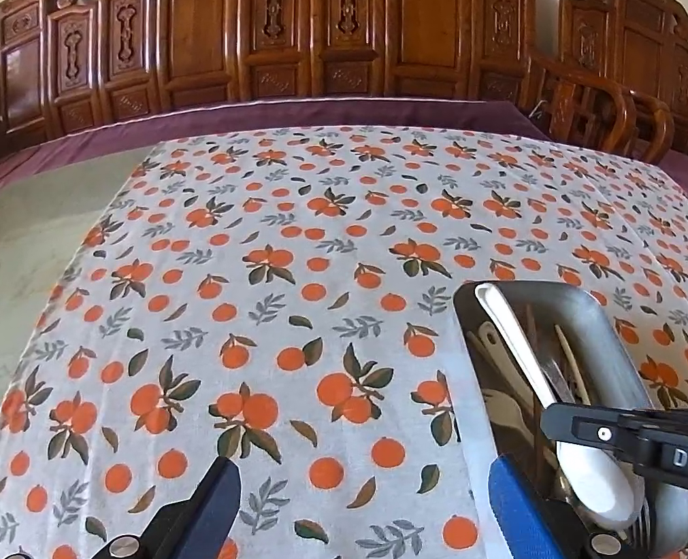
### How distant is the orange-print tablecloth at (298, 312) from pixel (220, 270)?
About 9.6 cm, straight-line.

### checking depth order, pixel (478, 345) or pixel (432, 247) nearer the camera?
Going with pixel (478, 345).

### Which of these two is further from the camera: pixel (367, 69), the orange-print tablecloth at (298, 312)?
Pixel (367, 69) sits farther back.

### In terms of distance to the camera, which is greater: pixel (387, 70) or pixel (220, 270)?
It would be pixel (387, 70).

